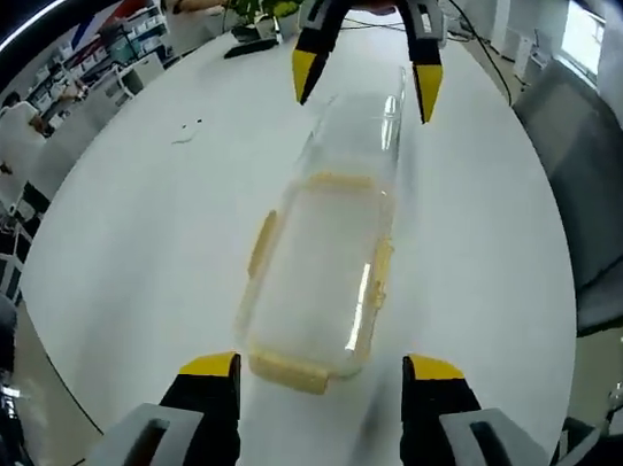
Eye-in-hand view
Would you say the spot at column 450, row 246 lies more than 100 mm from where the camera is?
yep
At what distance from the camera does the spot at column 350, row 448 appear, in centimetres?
12.8 cm
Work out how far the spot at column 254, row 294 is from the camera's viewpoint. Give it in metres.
0.202 m
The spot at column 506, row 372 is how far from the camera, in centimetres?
13.2 cm
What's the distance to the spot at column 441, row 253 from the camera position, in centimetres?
19.7 cm
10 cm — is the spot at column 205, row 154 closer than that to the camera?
nope
